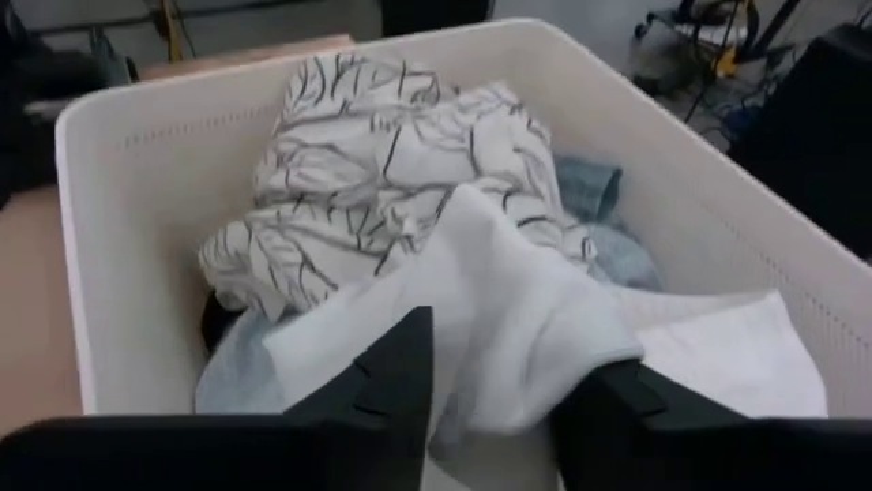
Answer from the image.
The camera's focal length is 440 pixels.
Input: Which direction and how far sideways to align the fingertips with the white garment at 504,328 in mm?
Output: Something like 3 mm to the right.
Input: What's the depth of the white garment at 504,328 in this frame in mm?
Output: About 97 mm from the camera.
